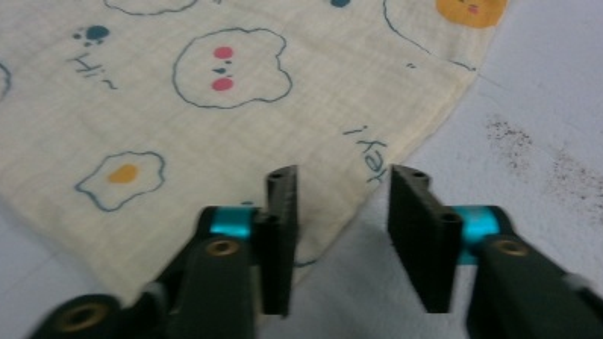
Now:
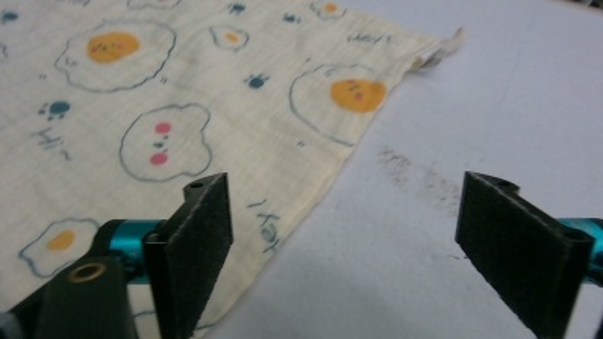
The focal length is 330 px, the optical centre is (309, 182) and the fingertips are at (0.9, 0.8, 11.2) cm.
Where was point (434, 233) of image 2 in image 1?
[569, 248]
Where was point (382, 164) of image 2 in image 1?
[493, 140]
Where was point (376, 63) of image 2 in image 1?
out of view
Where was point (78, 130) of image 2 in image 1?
[120, 57]
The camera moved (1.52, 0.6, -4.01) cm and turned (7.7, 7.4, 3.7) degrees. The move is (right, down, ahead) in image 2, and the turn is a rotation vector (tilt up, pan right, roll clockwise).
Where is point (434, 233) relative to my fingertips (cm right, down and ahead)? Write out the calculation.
Match in image 1: (569, 248)
Lens distortion: small
Corrected for the turn = (569, 248) rotated by (-7.7, -7.4, -3.7) degrees = (517, 273)
Shift in x = 517 - 434 = 83 px
Pixels from centre = 517 - 309 = 208 px
Depth = (focal length * move right - pixels from centre * move ahead) / shift = (330 * 1.52 - 208 * (-4.01)) / 83 = (501.6 - (-834.08)) / 83 = 1335.68 / 83 = 16.1 cm
Right of the camera = (x - centre x) * depth / focal length = (434 - 309) * 16.1 / 330 = 6.1 cm
Down from the camera = (y - centre y) * depth / focal length = (233 - 182) * 16.1 / 330 = 2.5 cm
Offset = (right, down, depth) - fingertips = (6.1, 2.5, 16.1) - (0.9, 0.8, 11.2) = (5.2, 1.7, 4.9) cm
Is that point where the fingertips would close? no
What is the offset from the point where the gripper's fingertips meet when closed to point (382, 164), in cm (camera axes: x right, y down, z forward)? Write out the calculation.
Match in image 1: (493, 140)
Lens distortion: small
Corrected for the turn = (493, 140) rotated by (-7.7, -7.4, -3.7) degrees = (438, 176)
Shift in x = 438 - 382 = 56 px
Pixels from centre = 438 - 309 = 129 px
Depth = (focal length * move right - pixels from centre * move ahead) / shift = (330 * 1.52 - 129 * (-4.01)) / 56 = (501.6 - (-517.29)) / 56 = 1018.89 / 56 = 18.2 cm
Right of the camera = (x - centre x) * depth / focal length = (382 - 309) * 18.2 / 330 = 4.0 cm
Down from the camera = (y - centre y) * depth / focal length = (164 - 182) * 18.2 / 330 = -1.0 cm
Offset = (right, down, depth) - fingertips = (4.0, -1.0, 18.2) - (0.9, 0.8, 11.2) = (3.1, -1.8, 7.0) cm
Is that point where the fingertips would close? no
